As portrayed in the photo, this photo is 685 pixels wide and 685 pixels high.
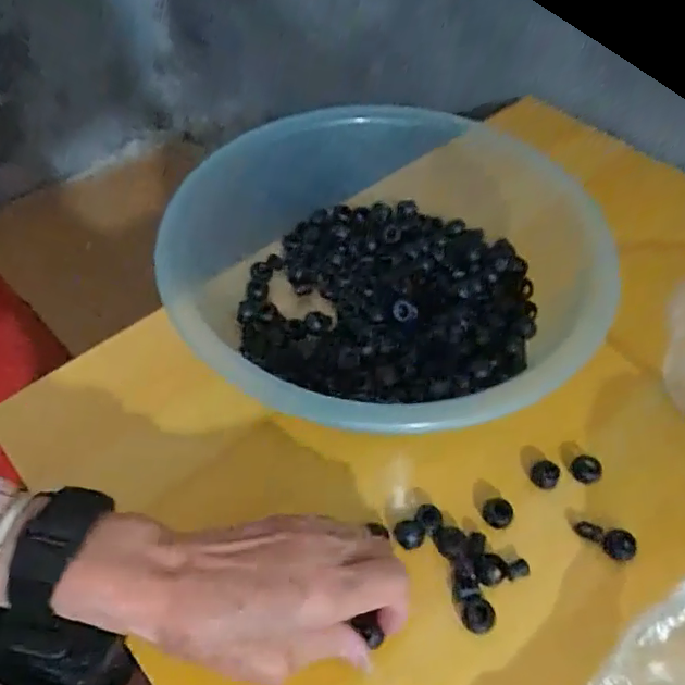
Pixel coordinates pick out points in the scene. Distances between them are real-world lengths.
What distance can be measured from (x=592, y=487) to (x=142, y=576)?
0.876ft

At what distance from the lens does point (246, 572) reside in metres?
0.267

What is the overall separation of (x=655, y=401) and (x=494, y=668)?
0.211m

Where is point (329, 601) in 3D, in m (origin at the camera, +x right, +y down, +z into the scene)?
(-0.005, 0.113, 0.263)

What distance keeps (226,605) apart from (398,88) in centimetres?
47.0

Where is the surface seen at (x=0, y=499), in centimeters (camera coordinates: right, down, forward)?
(-15.5, 7.1, 27.3)

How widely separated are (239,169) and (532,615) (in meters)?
0.378

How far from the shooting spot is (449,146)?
558mm

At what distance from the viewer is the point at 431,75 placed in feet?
1.848

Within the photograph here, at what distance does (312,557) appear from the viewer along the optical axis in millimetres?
271

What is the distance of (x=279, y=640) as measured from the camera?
26.6cm

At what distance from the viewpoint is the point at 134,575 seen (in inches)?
10.37

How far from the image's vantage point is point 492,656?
0.316 metres

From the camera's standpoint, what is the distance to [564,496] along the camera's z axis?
1.223ft

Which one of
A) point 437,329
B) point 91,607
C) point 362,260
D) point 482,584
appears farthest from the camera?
point 362,260

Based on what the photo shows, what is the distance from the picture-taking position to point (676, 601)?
29.4 centimetres

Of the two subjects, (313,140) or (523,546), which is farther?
(313,140)

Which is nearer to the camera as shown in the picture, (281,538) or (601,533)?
(281,538)

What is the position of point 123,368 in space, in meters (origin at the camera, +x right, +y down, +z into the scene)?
(-0.153, 0.018, 0.421)

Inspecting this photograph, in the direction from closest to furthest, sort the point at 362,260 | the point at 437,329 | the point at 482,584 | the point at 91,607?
the point at 91,607, the point at 482,584, the point at 437,329, the point at 362,260

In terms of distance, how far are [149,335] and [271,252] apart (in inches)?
4.66

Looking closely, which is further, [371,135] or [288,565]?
[371,135]

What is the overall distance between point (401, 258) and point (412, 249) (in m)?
0.011
